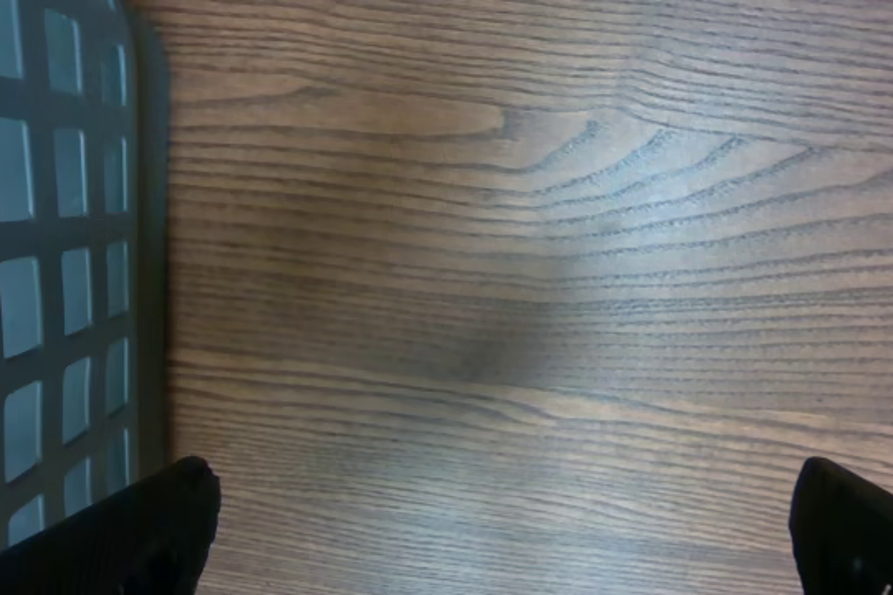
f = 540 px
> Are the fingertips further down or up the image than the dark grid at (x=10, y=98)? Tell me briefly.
In the image, the fingertips appear further down.
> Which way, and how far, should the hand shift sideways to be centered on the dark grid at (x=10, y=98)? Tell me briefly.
I'd say 0.12 m to the left.
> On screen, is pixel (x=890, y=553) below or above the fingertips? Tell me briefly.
Pixel (x=890, y=553) appears below the fingertips in the shot.
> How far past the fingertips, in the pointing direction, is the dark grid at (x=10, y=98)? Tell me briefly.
About 0.07 m.
